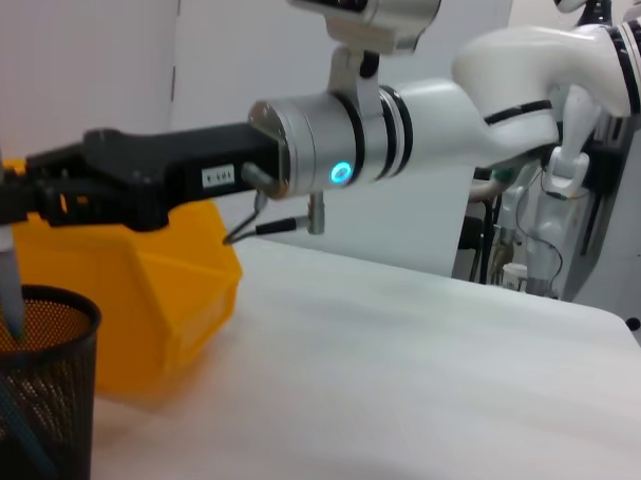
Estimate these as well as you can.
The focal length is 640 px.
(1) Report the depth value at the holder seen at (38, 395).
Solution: 29.9 cm.
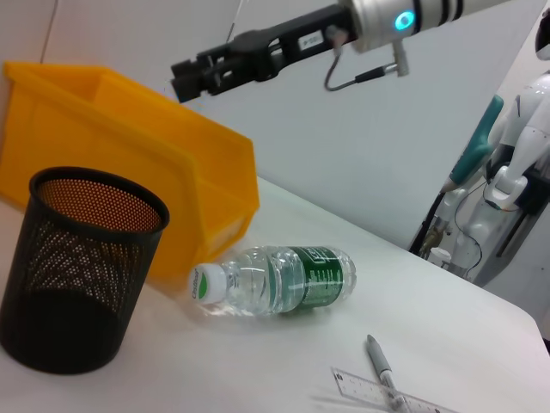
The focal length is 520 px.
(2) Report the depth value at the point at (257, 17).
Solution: 81.5 cm.
